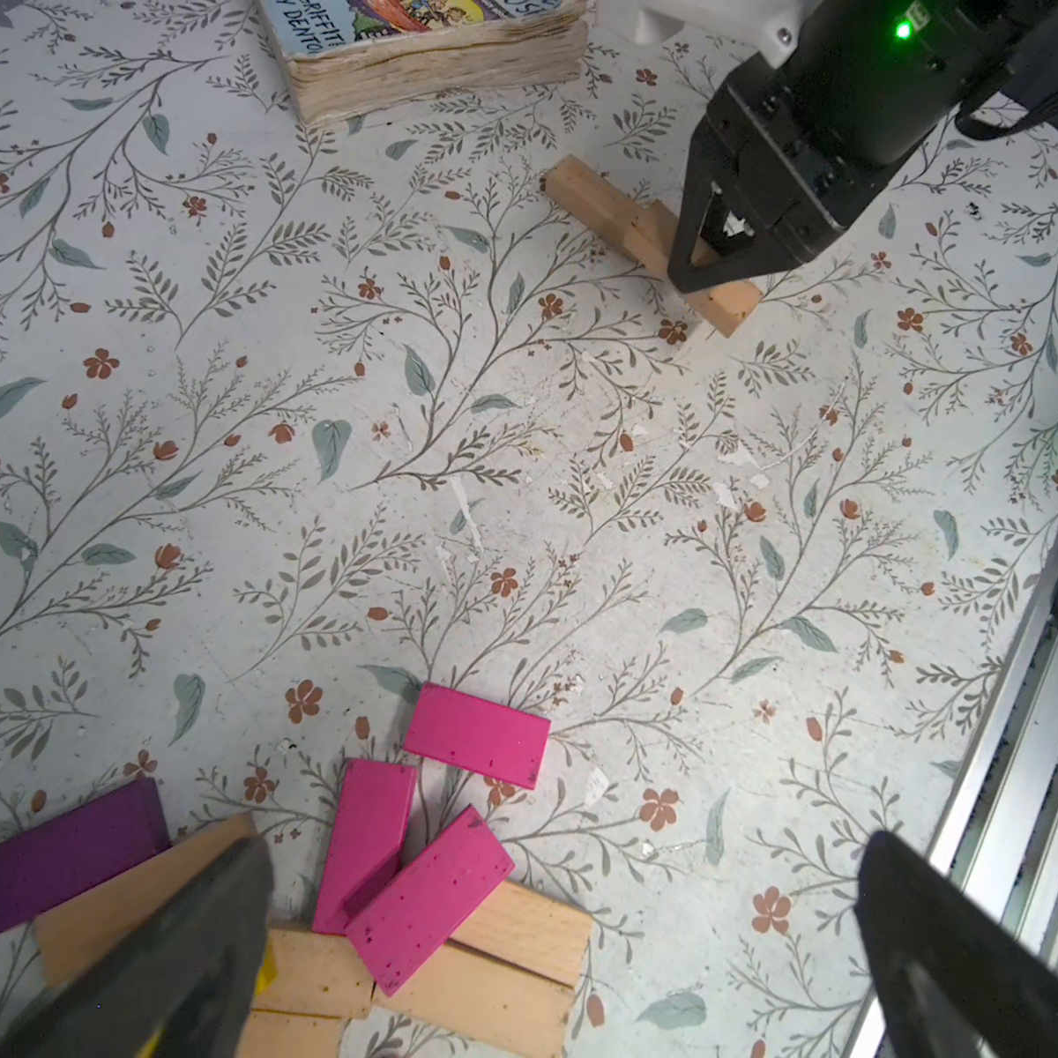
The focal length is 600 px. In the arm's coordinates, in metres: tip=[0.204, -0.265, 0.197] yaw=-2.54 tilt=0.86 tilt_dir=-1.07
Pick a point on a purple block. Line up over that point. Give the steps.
Purple block: at (73, 853)
Where the gripper would land: (512, 813)
Error right in the picture ≈ -0.169 m
Error up in the picture ≈ -0.011 m
Picture right, in the arm's axes = (cos(yaw), sin(yaw)) = (cos(-2.54), sin(-2.54)) = (-0.824, -0.566)
Picture up, in the arm's axes = (-sin(yaw), cos(yaw)) = (0.566, -0.824)
Move = error right × picture right + error up × picture up = -0.169 × (-0.824, -0.566) + (-0.011) × (0.566, -0.824) = (0.133, 0.105) m
Goal = tip + move = (0.204, -0.265) + (0.133, 0.105) = (0.337, -0.160) m
Length of the move = √(0.133² + 0.105²) = 0.169 m
Lined up to begin with (within 0.02 m)? 0.169 ≥ 0.02, so no
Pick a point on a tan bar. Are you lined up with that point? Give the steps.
Tan bar: at (144, 892)
Where the gripper would land: (512, 813)
Error right in the picture ≈ -0.142 m
Error up in the picture ≈ -0.024 m
Picture right, in the arm's axes = (cos(yaw), sin(yaw)) = (cos(-2.54), sin(-2.54)) = (-0.824, -0.566)
Picture up, in the arm's axes = (-sin(yaw), cos(yaw)) = (0.566, -0.824)
Move = error right × picture right + error up × picture up = -0.142 × (-0.824, -0.566) + (-0.024) × (0.566, -0.824) = (0.103, 0.100) m
Goal = tip + move = (0.204, -0.265) + (0.103, 0.100) = (0.307, -0.165) m
Length of the move = √(0.103² + 0.100²) = 0.144 m
Lined up (within 0.02 m)? 0.144 ≥ 0.02, so no
